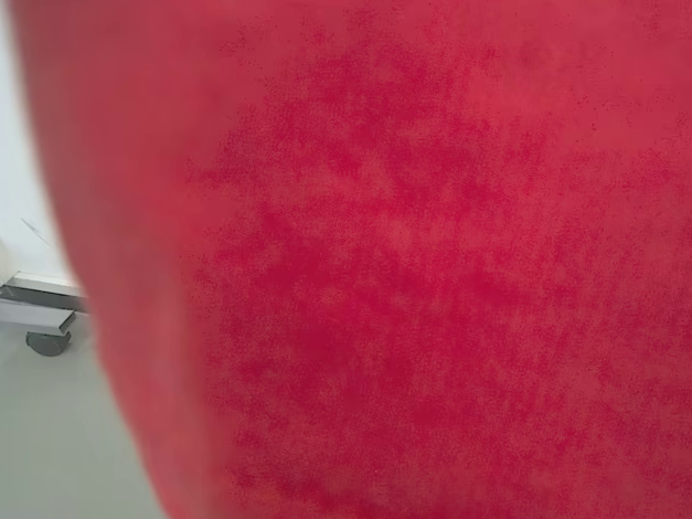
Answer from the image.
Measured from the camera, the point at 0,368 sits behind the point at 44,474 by 186 mm.
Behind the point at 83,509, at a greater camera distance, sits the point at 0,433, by 124 mm.
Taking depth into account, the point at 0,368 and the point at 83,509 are 365 mm apart.
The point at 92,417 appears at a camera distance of 750 mm.
